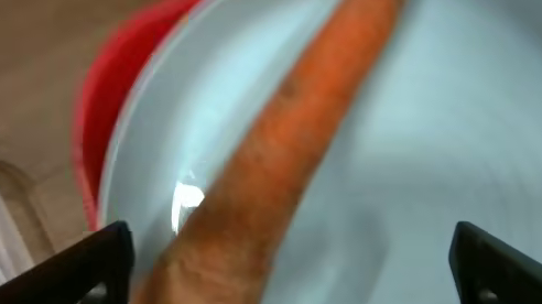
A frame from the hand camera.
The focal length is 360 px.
The gripper's vertical error to the carrot, expressed in its own frame, is 0.008 meters down.
Seen from the wrist camera, the carrot is offset from the fingertips by 0.021 meters to the left.
